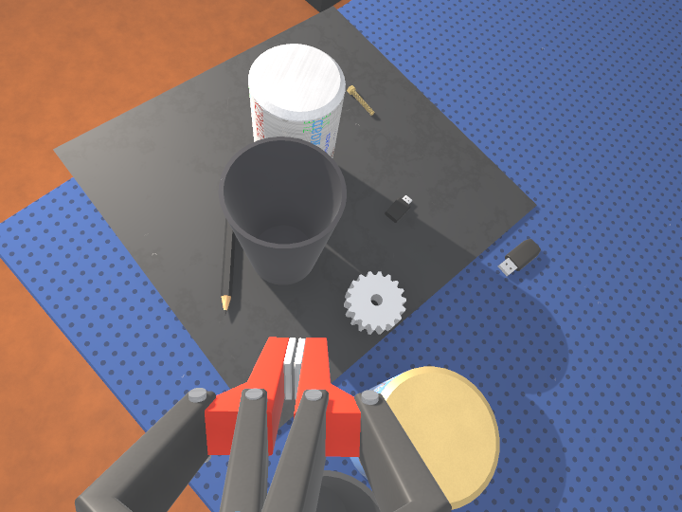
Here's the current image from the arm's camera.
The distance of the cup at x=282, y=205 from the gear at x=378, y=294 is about 11 centimeters.
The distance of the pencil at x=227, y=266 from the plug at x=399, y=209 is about 16 centimeters.
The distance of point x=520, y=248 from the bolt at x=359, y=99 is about 21 centimeters.
